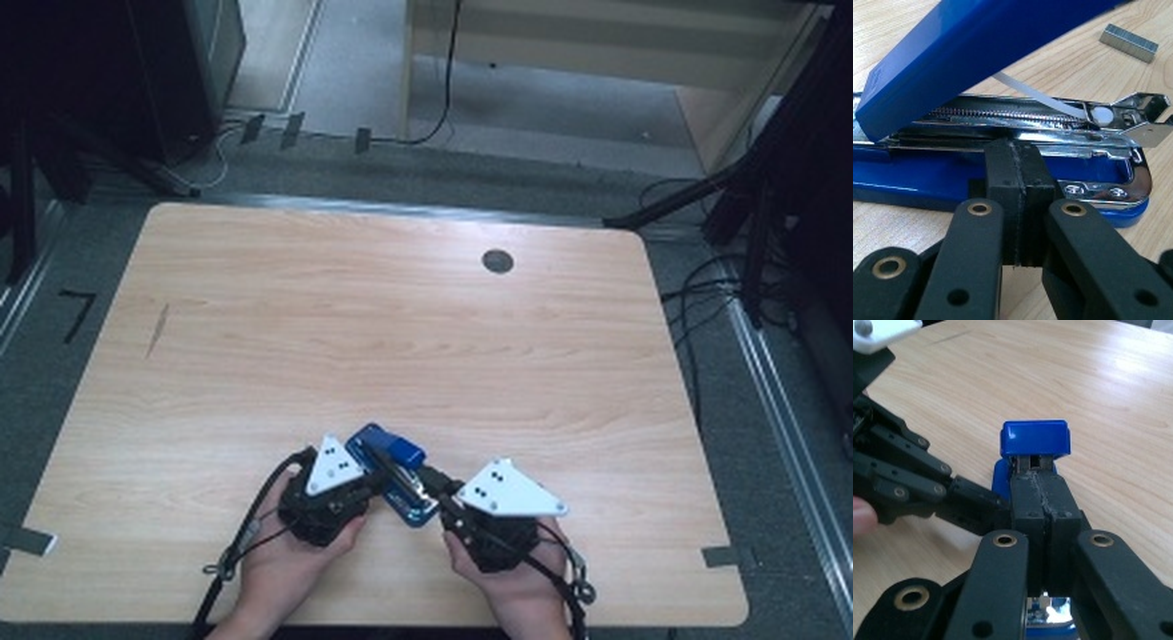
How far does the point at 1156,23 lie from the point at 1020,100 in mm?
189

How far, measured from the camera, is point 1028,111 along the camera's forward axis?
0.11 m

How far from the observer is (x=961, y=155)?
0.11m

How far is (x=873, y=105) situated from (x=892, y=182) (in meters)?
0.03

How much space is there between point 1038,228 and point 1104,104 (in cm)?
6.6

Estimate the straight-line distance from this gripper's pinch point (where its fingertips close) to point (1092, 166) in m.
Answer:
0.04

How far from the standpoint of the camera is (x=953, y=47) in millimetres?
67

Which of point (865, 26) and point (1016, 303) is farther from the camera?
point (865, 26)

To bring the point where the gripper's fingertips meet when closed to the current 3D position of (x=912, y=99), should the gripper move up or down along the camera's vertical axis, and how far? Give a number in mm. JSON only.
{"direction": "up", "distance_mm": 25}

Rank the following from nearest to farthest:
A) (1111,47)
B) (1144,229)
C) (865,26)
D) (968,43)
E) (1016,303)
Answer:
(968,43)
(1016,303)
(1144,229)
(865,26)
(1111,47)

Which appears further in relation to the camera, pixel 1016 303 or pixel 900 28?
pixel 900 28

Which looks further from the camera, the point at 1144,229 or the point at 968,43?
the point at 1144,229

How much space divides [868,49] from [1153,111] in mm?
147

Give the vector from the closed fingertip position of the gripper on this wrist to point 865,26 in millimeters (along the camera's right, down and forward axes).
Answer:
(-86, -89, 53)

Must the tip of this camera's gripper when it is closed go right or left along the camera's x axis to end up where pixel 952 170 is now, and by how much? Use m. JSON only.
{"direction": "left", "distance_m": 0.020}

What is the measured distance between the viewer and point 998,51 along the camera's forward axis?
0.220ft

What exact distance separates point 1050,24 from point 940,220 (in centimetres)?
8.0

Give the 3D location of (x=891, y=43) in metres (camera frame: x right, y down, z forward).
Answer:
(-0.071, -0.068, 0.162)

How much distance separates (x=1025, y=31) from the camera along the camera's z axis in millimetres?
63

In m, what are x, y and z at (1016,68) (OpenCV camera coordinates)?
(0.001, -0.054, 0.172)

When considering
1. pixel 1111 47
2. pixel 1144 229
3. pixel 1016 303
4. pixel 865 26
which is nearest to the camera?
pixel 1016 303

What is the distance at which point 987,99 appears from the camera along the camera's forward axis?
4.29 inches

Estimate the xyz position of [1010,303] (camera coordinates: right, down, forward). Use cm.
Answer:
(-0.1, 4.9, 10.0)

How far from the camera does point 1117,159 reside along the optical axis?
0.13 meters

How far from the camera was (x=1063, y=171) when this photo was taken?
12.1 centimetres

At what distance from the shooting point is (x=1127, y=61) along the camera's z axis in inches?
7.86

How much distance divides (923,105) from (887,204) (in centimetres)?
4.8
